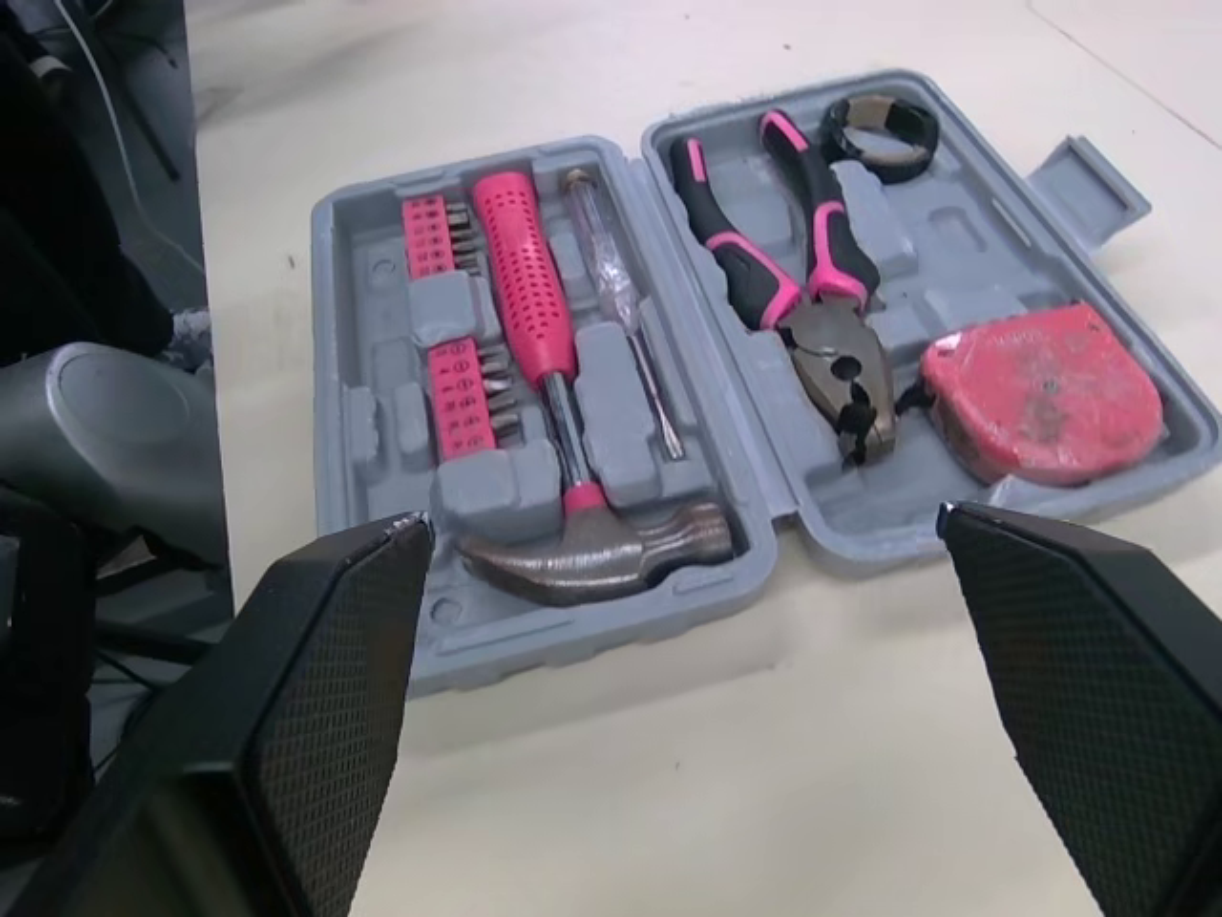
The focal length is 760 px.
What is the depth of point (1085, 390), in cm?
20.9
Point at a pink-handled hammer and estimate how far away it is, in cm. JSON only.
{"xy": [556, 381], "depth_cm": 23.8}
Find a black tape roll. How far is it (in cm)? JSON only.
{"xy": [881, 132], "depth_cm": 29.9}
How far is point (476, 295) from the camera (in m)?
0.260
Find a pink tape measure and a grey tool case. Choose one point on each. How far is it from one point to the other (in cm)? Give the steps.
Pink tape measure: pixel (1041, 392), depth ≈ 21.1 cm
Grey tool case: pixel (991, 251), depth ≈ 25.5 cm
Offset in the image plane ≈ 5.3 cm
Depth offset = 25.5 - 21.1 = 4.4 cm
Distance = sqrt(offset in the image plane^2 + depth offset^2) = sqrt(5.3^2 + 4.4^2) = 6.9 cm
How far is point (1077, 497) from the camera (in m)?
0.196
